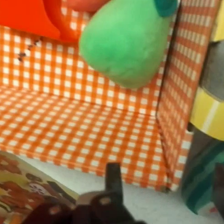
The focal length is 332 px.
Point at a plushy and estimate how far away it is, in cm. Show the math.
Location: (127, 37)
Opposite edges: (101, 7), (166, 49)
Apparent span = √((166 − 101)² + (49 − 7)²) = 77 px
Actual span ≈ 5.6 cm
Depth = focal length × actual span / apparent span = 332 × 5.6 / 77 = 24.1 cm
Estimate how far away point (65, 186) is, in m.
0.366
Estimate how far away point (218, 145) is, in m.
0.266
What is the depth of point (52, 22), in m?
0.276
